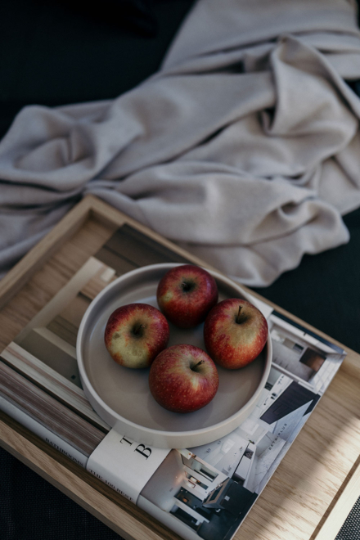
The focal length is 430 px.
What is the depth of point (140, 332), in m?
0.595
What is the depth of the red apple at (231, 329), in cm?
59.5
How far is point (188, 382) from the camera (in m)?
0.551
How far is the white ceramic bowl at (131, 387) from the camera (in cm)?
59.7
